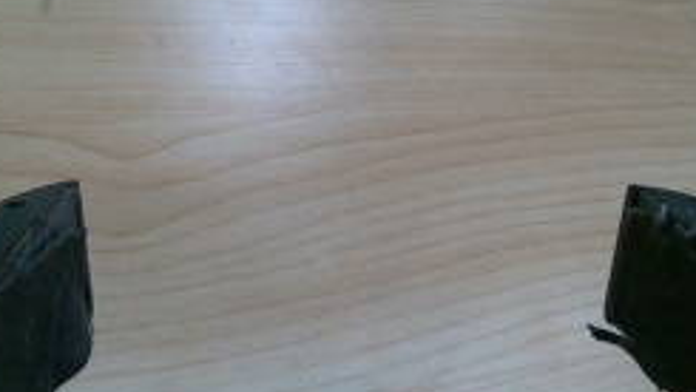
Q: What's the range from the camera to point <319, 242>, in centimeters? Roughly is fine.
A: 15cm.
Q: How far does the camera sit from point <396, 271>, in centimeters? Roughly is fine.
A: 15cm.
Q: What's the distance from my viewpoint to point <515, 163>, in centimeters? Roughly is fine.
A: 19cm.
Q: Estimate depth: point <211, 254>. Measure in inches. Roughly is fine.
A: 6in.
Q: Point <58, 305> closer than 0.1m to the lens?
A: Yes.
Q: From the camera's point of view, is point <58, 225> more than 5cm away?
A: Yes.
